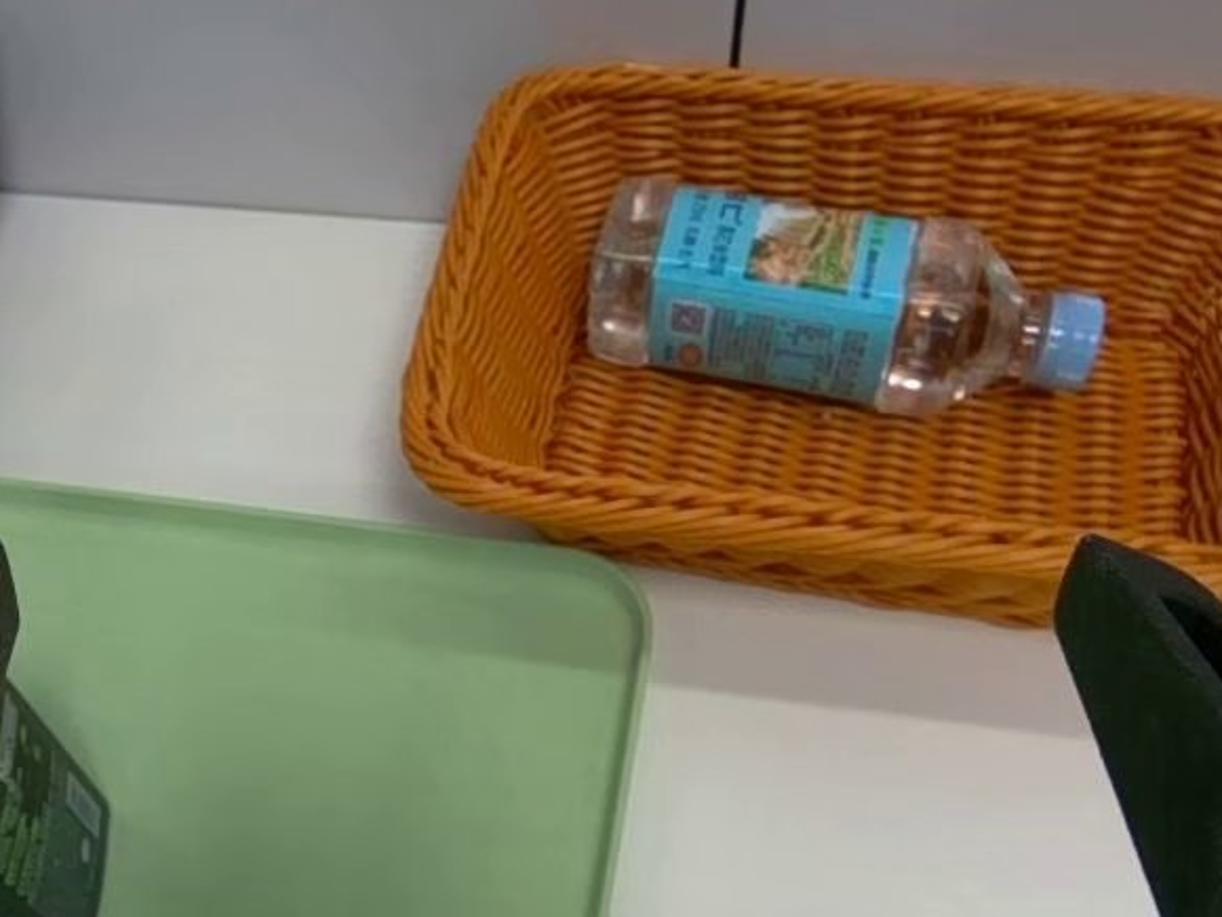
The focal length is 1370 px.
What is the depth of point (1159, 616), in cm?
9.7
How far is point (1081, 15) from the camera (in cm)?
45.3
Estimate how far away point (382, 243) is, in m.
0.593
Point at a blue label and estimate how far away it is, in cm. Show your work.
Location: (782, 270)
Edge pixels: (656, 270), (901, 313)
Apparent size = √((901 − 656)² + (313 − 270)²) = 249 px
Real size ≈ 8.4 cm
Depth = focal length × real size / apparent size = 1370 × 8.4 / 249 = 46.2 cm
